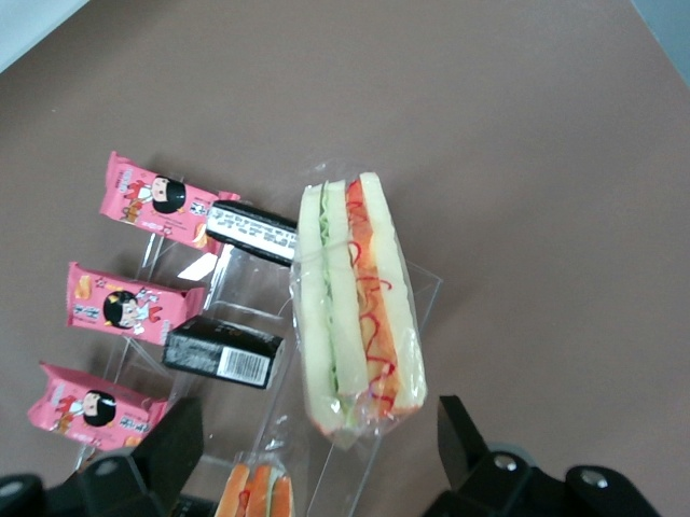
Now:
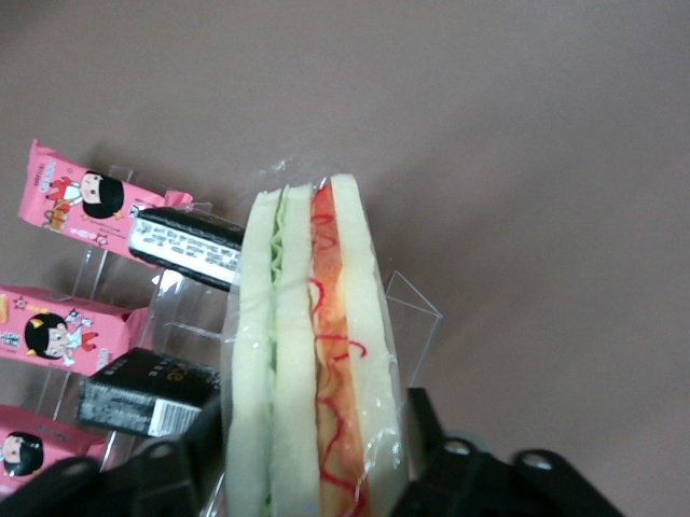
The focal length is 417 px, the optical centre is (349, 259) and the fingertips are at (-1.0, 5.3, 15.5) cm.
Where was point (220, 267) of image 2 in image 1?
[274, 244]
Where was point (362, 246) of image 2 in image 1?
[385, 220]
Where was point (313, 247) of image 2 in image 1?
[350, 222]
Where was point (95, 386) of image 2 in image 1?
[177, 336]
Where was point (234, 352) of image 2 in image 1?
[302, 288]
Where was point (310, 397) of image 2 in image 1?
[356, 312]
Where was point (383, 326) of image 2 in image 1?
[402, 272]
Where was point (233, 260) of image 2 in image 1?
[284, 238]
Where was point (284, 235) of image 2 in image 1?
[328, 214]
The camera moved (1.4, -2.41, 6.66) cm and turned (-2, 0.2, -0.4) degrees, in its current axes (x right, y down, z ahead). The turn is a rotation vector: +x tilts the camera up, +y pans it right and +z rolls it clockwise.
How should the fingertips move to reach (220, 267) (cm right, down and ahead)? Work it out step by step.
In image 1: (274, 244)
Lens distortion: small
Without the rotation = (274, 244) rotated by (2, -0.2, 0.4) degrees = (273, 229)
Parallax in x = 273 - 220 = 53 px
Pixels from centre = 273 - 349 = -76 px
Depth = (focal length × move right - pixels from centre × move ahead) / parallax = (417 × 1.4 - (-76) × 6.66) / 53 = (583.8 - (-506.16)) / 53 = 1089.96 / 53 = 20.6 cm
Right of the camera = (x - centre x) × depth / focal length = (220 - 349) × 20.6 / 417 = -6.4 cm
Down from the camera = (y - centre y) × depth / focal length = (267 - 259) × 20.6 / 417 = 0.4 cm
From the fingertips = (right, down, depth) - fingertips = (-6.4, 0.4, 20.6) - (-1.0, 5.3, 15.5) = (-5.4, -4.9, 5.1) cm
Would the fingertips close on that exact spot? no
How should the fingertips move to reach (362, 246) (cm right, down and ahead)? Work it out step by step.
In image 1: (385, 220)
Lens distortion: small
Without the rotation = (385, 220) rotated by (2, -0.2, 0.4) degrees = (384, 206)
Parallax in y = 206 - 246 = -40 px
Pixels from centre = 206 - 259 = -53 px
Depth = (focal length × move down - pixels from centre × move ahead) / parallax = (417 × (-2.41) - (-53) × 6.66) / (-40) = (-1004.97 - (-352.98)) / (-40) = -651.99 / (-40) = 16.3 cm
Right of the camera = (x - centre x) × depth / focal length = (362 - 349) × 16.3 / 417 = 0.5 cm
Down from the camera = (y - centre y) × depth / focal length = (246 - 259) × 16.3 / 417 = -0.5 cm
From the fingertips = (right, down, depth) - fingertips = (0.5, -0.5, 16.3) - (-1.0, 5.3, 15.5) = (1.5, -5.8, 0.8) cm
Would the fingertips close on that exact spot? no
